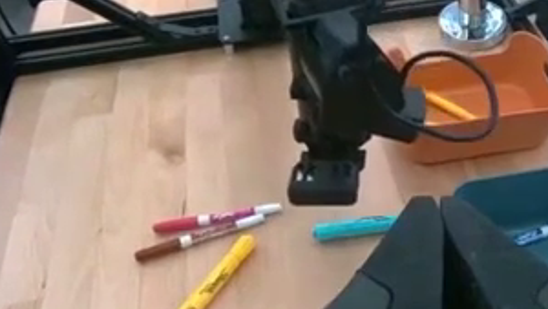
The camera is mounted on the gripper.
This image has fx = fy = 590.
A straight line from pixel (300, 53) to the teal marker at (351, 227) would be 0.223 m long.
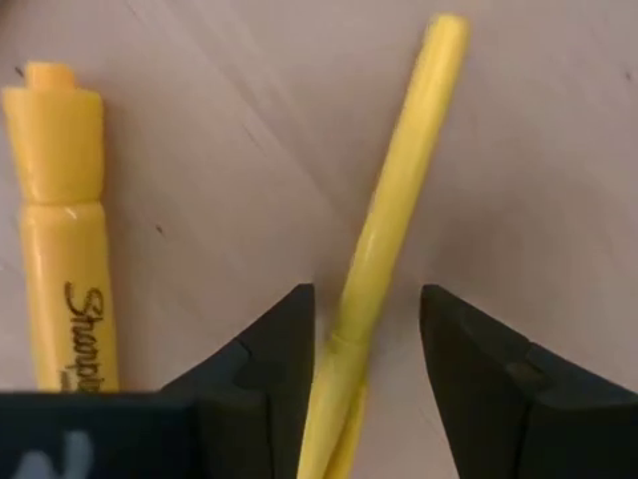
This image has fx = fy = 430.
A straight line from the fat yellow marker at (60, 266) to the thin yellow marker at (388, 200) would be 0.073 m long.
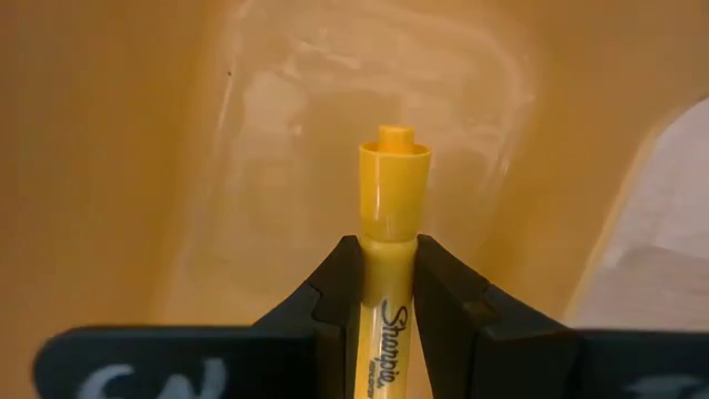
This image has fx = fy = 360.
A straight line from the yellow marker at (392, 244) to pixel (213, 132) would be 0.085 m long.
